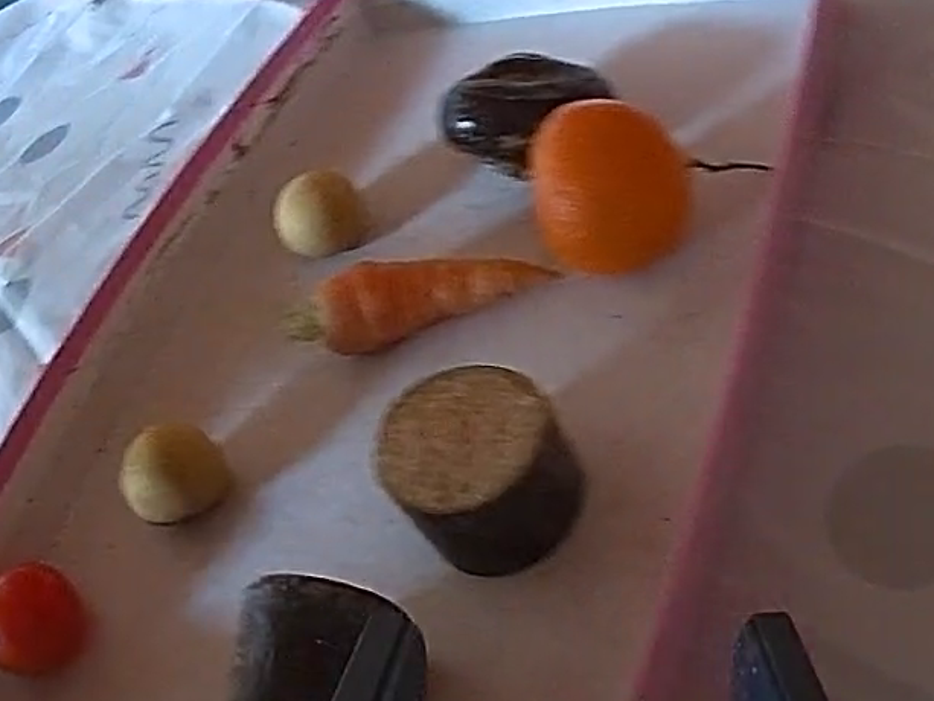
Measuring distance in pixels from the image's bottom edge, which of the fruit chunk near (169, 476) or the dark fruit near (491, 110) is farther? the dark fruit
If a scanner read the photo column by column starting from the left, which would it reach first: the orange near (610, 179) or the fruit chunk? the fruit chunk
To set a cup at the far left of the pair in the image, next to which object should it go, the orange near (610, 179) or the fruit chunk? the fruit chunk
